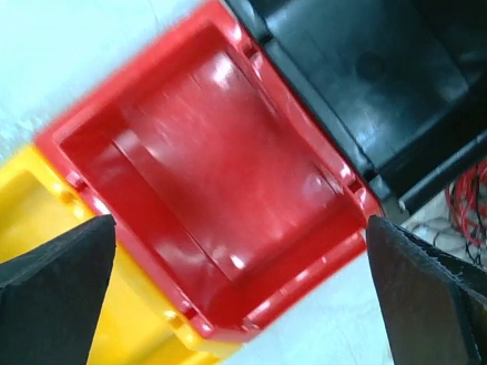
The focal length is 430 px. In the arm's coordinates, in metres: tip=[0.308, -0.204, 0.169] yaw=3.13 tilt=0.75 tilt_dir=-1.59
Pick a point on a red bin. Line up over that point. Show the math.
Red bin: pixel (232, 198)
Going straight down, the gripper lands at: (245, 164)
Gap right in the image ≈ -0.009 m
Gap up in the image ≈ -0.023 m
Image right, in the arm's axes = (cos(yaw), sin(yaw)) = (cos(3.13), sin(3.13)) = (-1.000, 0.012)
Image up, in the arm's axes = (-sin(yaw), cos(yaw)) = (-0.012, -1.000)
Move = gap right × image right + gap up × image up = -0.009 × (-1.000, 0.012) + (-0.023) × (-0.012, -1.000) = (0.009, 0.023) m
Goal = tip + move = (0.308, -0.204) + (0.009, 0.023) = (0.317, -0.181) m
Length of the move = √(0.009² + 0.023²) = 0.025 m
Already lined up (within 0.02 m)? 0.025 ≥ 0.02, so no
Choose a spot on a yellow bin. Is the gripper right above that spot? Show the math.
Yellow bin: pixel (146, 353)
Going straight down, the gripper lands at: (245, 164)
Gap right in the image ≈ -0.070 m
Gap up in the image ≈ -0.137 m
Image right, in the arm's axes = (cos(yaw), sin(yaw)) = (cos(3.13), sin(3.13)) = (-1.000, 0.012)
Image up, in the arm's axes = (-sin(yaw), cos(yaw)) = (-0.012, -1.000)
Move = gap right × image right + gap up × image up = -0.070 × (-1.000, 0.012) + (-0.137) × (-0.012, -1.000) = (0.072, 0.136) m
Goal = tip + move = (0.308, -0.204) + (0.072, 0.136) = (0.380, -0.068) m
Length of the move = √(0.072² + 0.136²) = 0.154 m
Lined up (within 0.02 m)? 0.154 ≥ 0.02, so no
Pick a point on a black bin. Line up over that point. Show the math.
Black bin: pixel (375, 8)
Going straight down, the gripper lands at: (245, 164)
Gap right in the image ≈ 0.089 m
Gap up in the image ≈ 0.108 m
Image right, in the arm's axes = (cos(yaw), sin(yaw)) = (cos(3.13), sin(3.13)) = (-1.000, 0.012)
Image up, in the arm's axes = (-sin(yaw), cos(yaw)) = (-0.012, -1.000)
Move = gap right × image right + gap up × image up = 0.089 × (-1.000, 0.012) + 0.108 × (-0.012, -1.000) = (-0.090, -0.107) m
Goal = tip + move = (0.308, -0.204) + (-0.090, -0.107) = (0.218, -0.311) m
Length of the move = √((-0.090)² + (-0.107)²) = 0.140 m
Already lined up (within 0.02 m)? 0.140 ≥ 0.02, so no
